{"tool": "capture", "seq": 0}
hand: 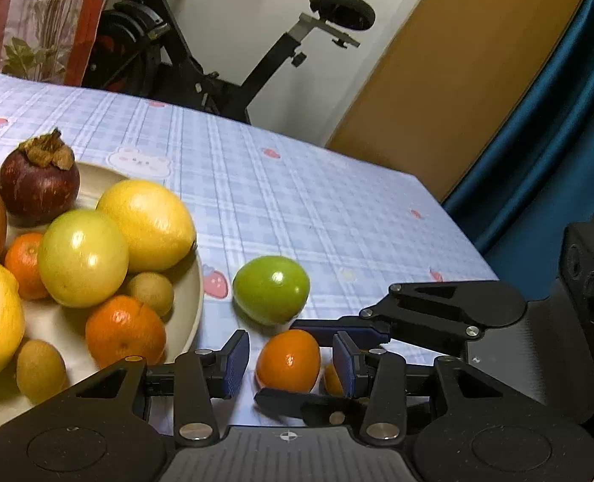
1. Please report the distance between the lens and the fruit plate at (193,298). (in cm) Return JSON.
{"estimate_cm": 16.5}
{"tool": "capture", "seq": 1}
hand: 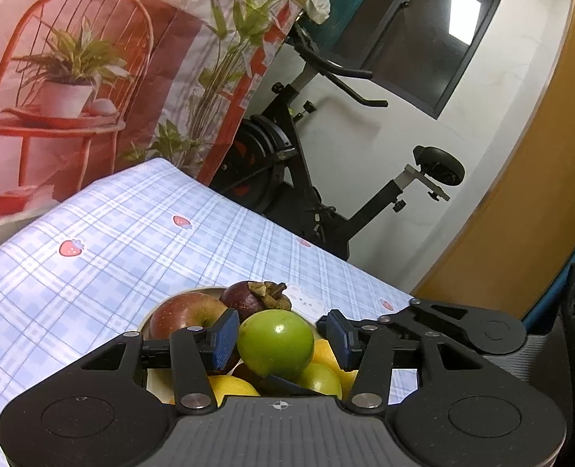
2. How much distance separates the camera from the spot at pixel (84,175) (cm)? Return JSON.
{"estimate_cm": 64.9}
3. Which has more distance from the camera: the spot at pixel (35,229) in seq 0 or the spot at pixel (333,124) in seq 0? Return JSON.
{"estimate": "spot at pixel (333,124) in seq 0"}
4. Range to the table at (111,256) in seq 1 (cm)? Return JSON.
{"estimate_cm": 24.2}
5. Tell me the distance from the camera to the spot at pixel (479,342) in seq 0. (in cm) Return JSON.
{"estimate_cm": 13.4}
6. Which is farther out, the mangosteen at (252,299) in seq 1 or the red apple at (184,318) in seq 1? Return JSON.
{"estimate": "mangosteen"}
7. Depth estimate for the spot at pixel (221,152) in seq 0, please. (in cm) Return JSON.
{"estimate_cm": 35.5}
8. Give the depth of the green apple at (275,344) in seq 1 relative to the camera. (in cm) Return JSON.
{"estimate_cm": 14.0}
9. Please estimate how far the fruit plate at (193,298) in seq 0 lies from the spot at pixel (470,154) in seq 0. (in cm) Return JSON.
{"estimate_cm": 72.3}
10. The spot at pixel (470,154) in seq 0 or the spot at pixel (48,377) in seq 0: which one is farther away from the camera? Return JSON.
{"estimate": "spot at pixel (470,154) in seq 0"}
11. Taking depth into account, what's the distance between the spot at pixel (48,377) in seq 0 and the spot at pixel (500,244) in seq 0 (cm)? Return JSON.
{"estimate_cm": 75.4}
